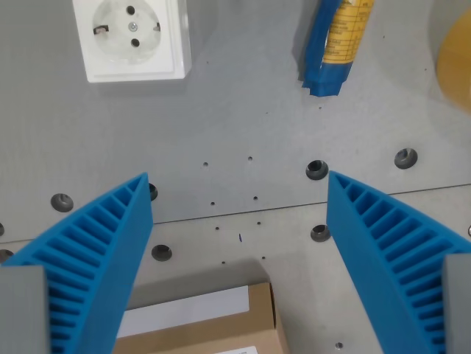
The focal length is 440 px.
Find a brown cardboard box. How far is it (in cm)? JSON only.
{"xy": [221, 324], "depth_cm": 36.5}
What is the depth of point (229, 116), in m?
0.34
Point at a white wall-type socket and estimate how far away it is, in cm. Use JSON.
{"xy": [131, 39], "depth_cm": 28.4}
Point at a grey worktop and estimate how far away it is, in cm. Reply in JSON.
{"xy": [243, 125], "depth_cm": 34.4}
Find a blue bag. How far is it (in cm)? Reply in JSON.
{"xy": [333, 45], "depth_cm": 28.5}
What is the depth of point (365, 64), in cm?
32.4
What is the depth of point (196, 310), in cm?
38.8
